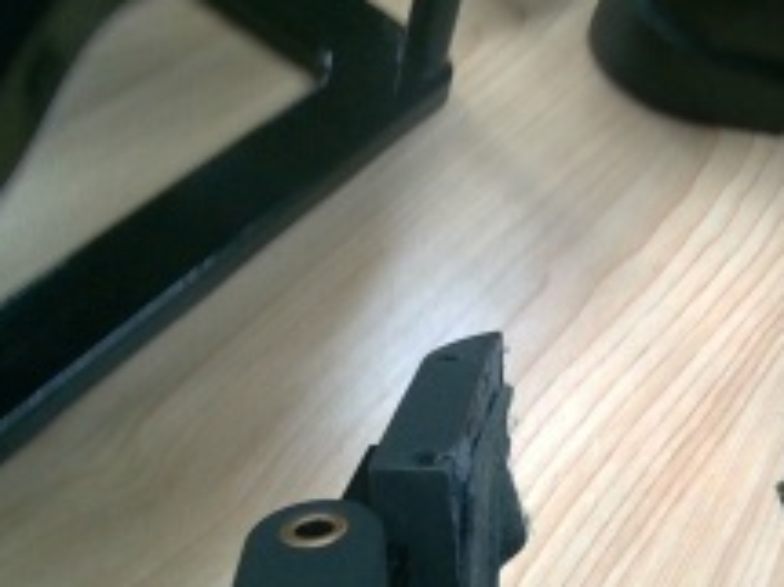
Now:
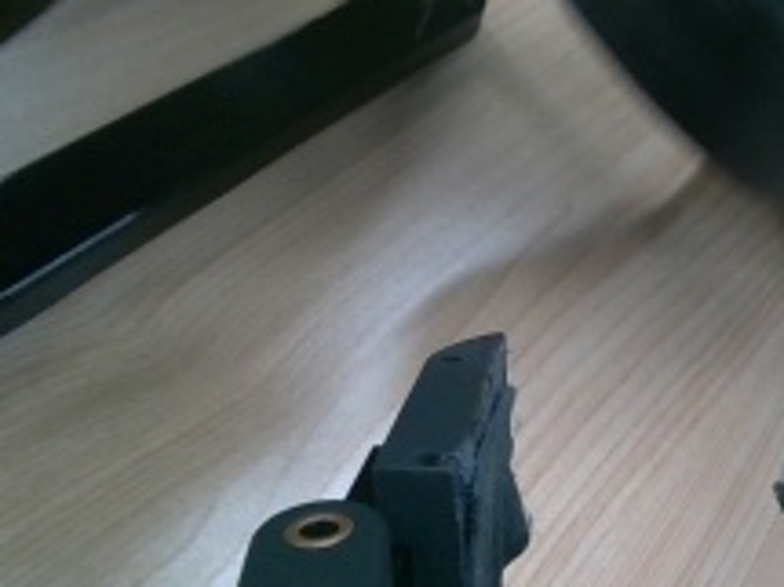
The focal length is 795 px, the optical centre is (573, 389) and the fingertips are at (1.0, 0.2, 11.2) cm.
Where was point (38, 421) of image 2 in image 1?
[24, 562]
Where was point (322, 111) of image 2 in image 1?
[294, 205]
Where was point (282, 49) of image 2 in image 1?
[250, 144]
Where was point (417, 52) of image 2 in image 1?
[386, 130]
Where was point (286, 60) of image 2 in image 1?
[254, 155]
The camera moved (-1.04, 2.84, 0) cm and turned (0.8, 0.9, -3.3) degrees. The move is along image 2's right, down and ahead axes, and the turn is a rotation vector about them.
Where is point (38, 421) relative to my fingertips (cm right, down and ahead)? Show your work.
Match in image 1: (24, 562)
Lens distortion: small
Corrected for the turn = (24, 562) rotated by (-0.8, -0.9, 3.3) degrees = (-6, 543)
Parallax in y = 543 - 421 = 122 px
Pixels from centre = 543 - 389 = 154 px
Depth = (focal length * move down - pixels from centre * move ahead) / parallax = (795 * 2.84 - 154 * 0) / 122 = (2257.8 - 0) / 122 = 2257.8 / 122 = 18.5 cm
Right of the camera ~ -12.6 cm
Down from the camera ~ 0.7 cm
From the fingertips = (right, down, depth) - fingertips = (-12.6, 0.7, 18.5) - (1.0, 0.2, 11.2) = (-13.6, 0.5, 7.3) cm
Between the fingers? no
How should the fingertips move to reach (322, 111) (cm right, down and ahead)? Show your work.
Match in image 1: (294, 205)
Lens distortion: small
Corrected for the turn = (294, 205) rotated by (-0.8, -0.9, 3.3) degrees = (292, 200)
Parallax in y = 200 - 111 = 89 px
Pixels from centre = 200 - 389 = -189 px
Depth = (focal length * move down - pixels from centre * move ahead) / parallax = (795 * 2.84 - (-189) * 0) / 89 = (2257.8 - 0) / 89 = 2257.8 / 89 = 25.4 cm
Right of the camera = (x - centre x) * depth / focal length = (322 - 573) * 25.4 / 795 = -8.0 cm
Down from the camera = (y - centre y) * depth / focal length = (111 - 389) * 25.4 / 795 = -8.9 cm
From the fingertips = (right, down, depth) - fingertips = (-8.0, -8.9, 25.4) - (1.0, 0.2, 11.2) = (-9.0, -9.1, 14.2) cm
Between the fingers? no
